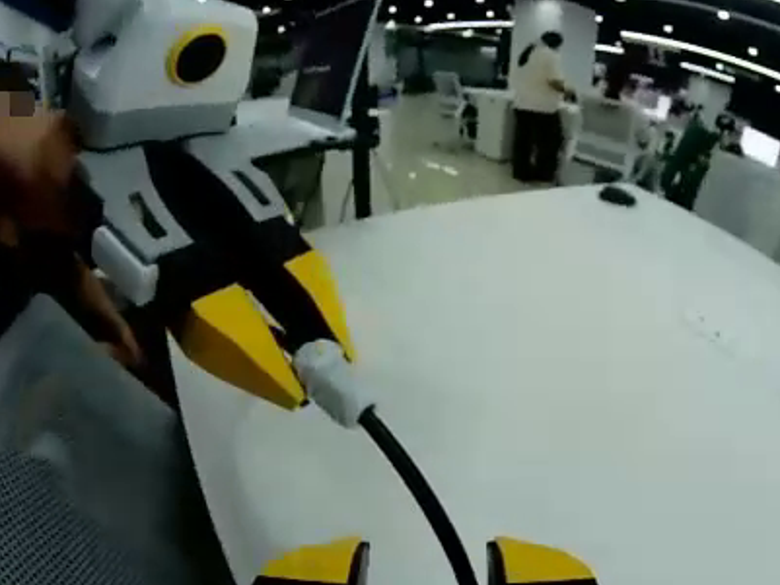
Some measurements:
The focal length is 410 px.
### To grasp the gland at (325,381), what opening width is needed? (Unit: centimeters)
1.7 centimetres, roughly.

### Depth estimate for the gland at (325,381), please. (Unit: centimeters)
The gland at (325,381) sits about 13.4 centimetres away.

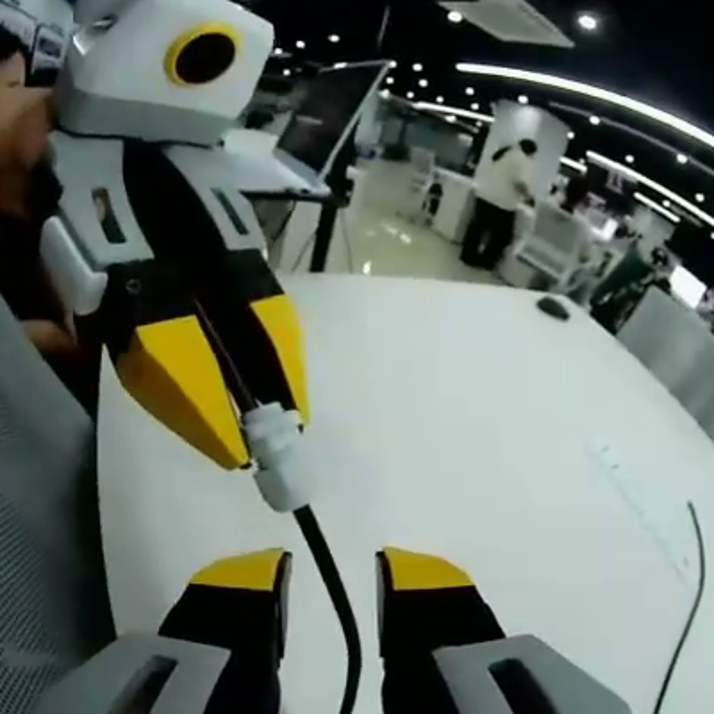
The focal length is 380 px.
### Depth estimate for the gland at (279,463), please. (Unit: centimeters)
The gland at (279,463) sits about 11.2 centimetres away.

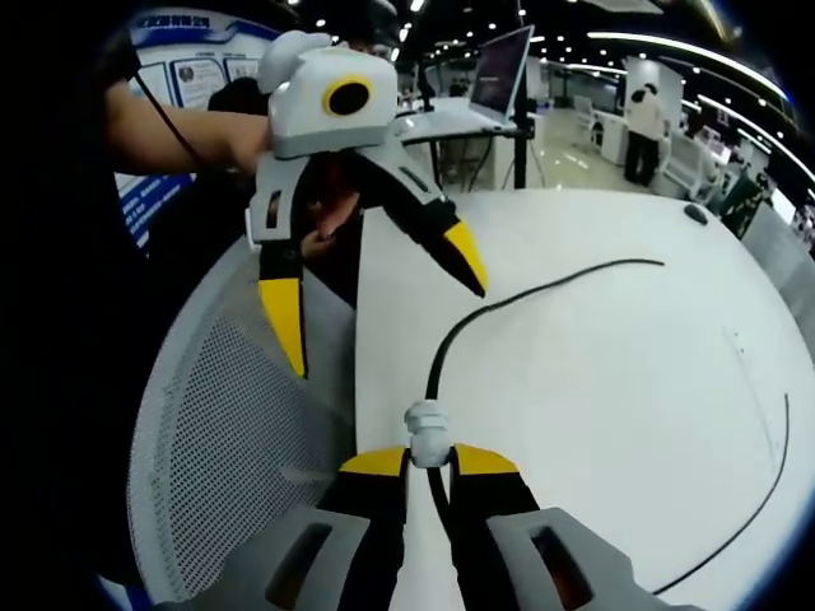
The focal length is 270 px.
### Depth estimate for the gland at (427,432), please. (Unit: centimeters)
The gland at (427,432) sits about 11.6 centimetres away.

